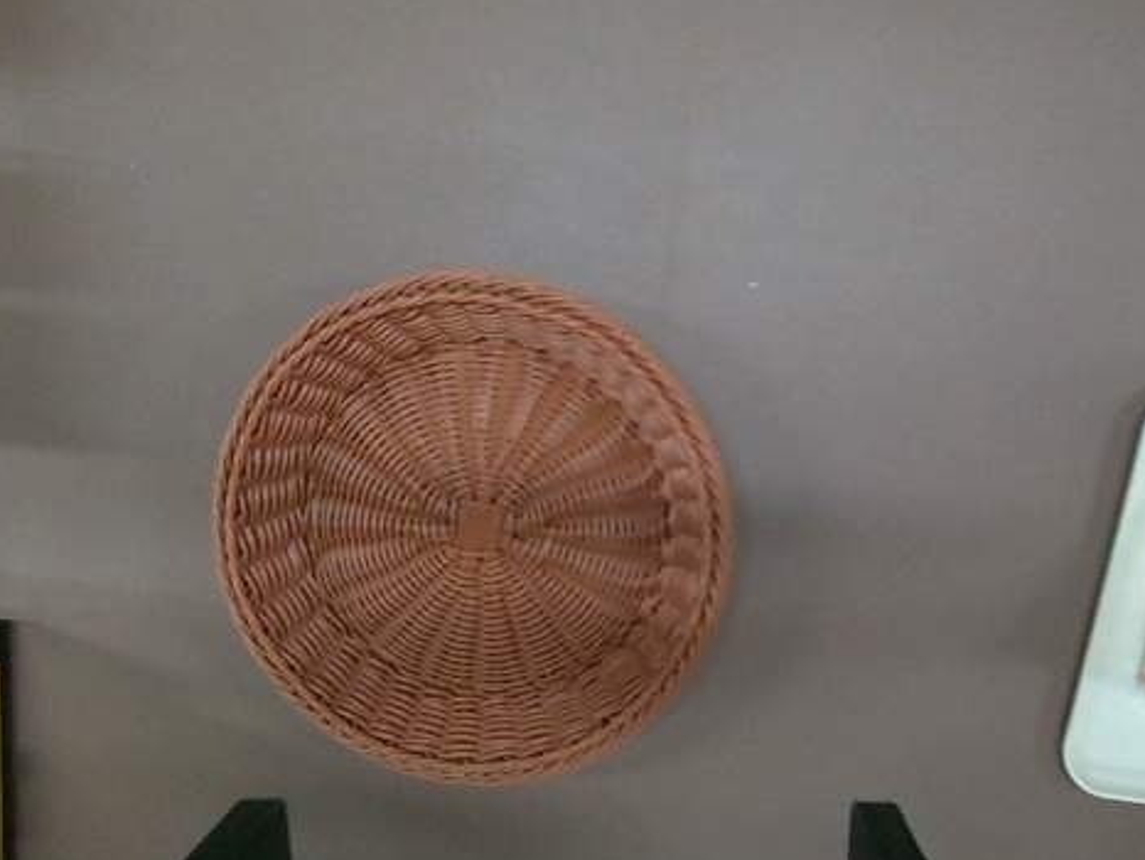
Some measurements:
The image puts the round reddish-brown wicker basket at x=475, y=522 at a depth of 57.3 centimetres.
Width-wise, the round reddish-brown wicker basket at x=475, y=522 comes in at 28.8 centimetres.
